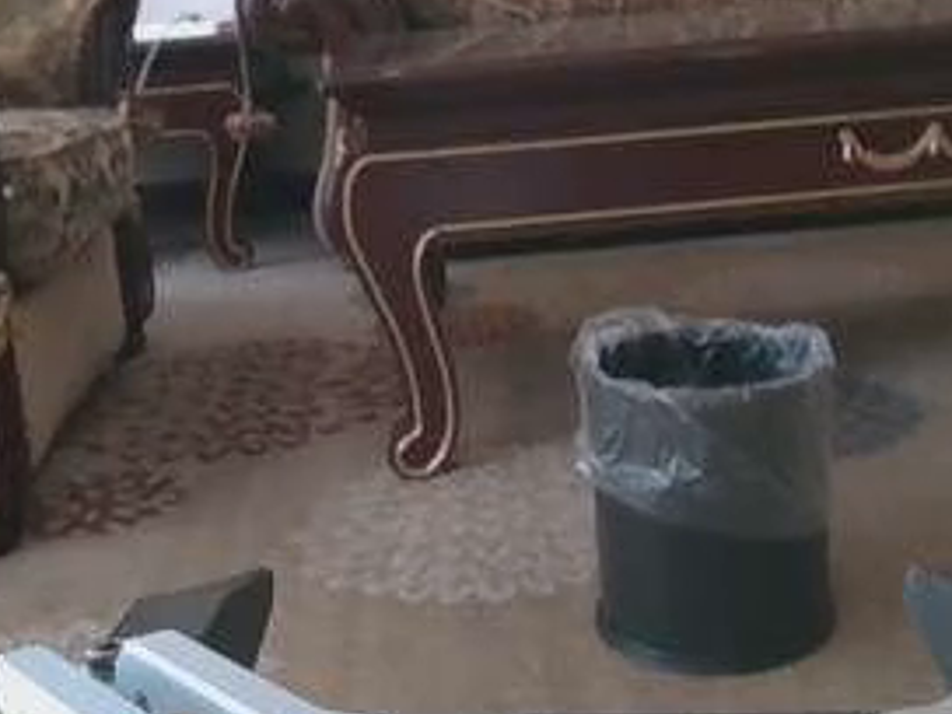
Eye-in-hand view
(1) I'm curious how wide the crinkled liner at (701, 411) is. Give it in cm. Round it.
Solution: ~22 cm
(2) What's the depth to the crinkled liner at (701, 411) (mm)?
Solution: ~1146 mm
